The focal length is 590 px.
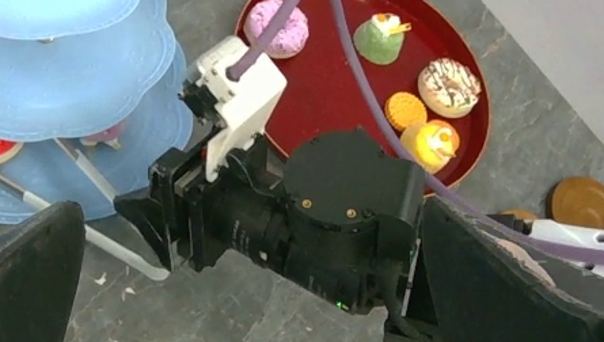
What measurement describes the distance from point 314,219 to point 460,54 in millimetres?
490

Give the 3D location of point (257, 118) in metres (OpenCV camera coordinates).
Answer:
(-0.028, -0.032, 0.355)

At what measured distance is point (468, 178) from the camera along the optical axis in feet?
2.164

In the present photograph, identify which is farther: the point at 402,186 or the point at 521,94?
the point at 521,94

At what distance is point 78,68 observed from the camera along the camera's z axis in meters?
0.435

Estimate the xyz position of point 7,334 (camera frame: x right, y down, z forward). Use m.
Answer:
(-0.052, 0.029, 0.101)

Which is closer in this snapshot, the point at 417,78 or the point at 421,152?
the point at 421,152

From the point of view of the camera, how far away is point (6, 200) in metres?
0.466

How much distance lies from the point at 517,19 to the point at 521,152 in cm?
21.6

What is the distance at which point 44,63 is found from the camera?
0.429 metres

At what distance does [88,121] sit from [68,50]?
0.069 m

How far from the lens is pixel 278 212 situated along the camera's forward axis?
14.47 inches

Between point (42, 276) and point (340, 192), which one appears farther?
point (340, 192)

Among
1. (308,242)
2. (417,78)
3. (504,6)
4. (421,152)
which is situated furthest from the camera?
(504,6)

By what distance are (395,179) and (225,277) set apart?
0.269m

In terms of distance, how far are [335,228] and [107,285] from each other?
27.3cm

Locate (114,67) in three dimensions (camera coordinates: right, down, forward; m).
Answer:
(-0.146, -0.081, 0.443)

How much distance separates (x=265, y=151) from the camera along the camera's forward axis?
15.74 inches

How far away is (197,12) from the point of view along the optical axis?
0.628m

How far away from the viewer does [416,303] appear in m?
0.332

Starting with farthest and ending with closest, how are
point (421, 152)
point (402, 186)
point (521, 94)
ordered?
point (521, 94), point (421, 152), point (402, 186)

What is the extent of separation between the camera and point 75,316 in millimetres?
464

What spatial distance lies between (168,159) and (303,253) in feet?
0.327
